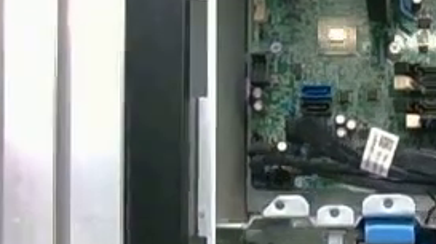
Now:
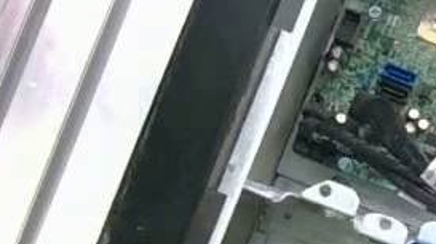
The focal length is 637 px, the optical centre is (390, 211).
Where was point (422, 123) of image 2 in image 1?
[350, 124]
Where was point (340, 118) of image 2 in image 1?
[282, 146]
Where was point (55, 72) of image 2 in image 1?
[29, 201]
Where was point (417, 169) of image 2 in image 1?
[355, 163]
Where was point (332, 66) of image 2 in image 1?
[258, 106]
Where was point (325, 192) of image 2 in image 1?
[280, 206]
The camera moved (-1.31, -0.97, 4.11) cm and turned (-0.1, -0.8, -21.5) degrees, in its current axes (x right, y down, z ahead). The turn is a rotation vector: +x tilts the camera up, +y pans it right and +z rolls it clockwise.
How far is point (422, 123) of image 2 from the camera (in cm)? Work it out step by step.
In image 1: (350, 124)
Lens distortion: small
Corrected for the turn = (350, 124) rotated by (0.1, 0.8, 21.5) degrees = (394, 116)
Disparity in x = 394 − 422 = -28 px
Pixels from centre = 394 − 390 = 4 px
Depth = (focal length × move right − pixels from centre × move ahead) ÷ disparity = (637 × (-1.31) − 4 × 4.11) ÷ (-28) = (-834.47 − 16.44) ÷ (-28) = -850.91 ÷ (-28) = 30.4 cm
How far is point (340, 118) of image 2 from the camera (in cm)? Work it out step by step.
In image 1: (282, 146)
Lens distortion: small
Corrected for the turn = (282, 146) rotated by (0.1, 0.8, 21.5) degrees = (322, 112)
Disparity in x = 322 − 340 = -18 px
Pixels from centre = 322 − 390 = -68 px
Depth = (focal length × move right − pixels from centre × move ahead) ÷ disparity = (637 × (-1.31) − (-68) × 4.11) ÷ (-18) = (-834.47 − (-279.48)) ÷ (-18) = -554.99 ÷ (-18) = 30.8 cm
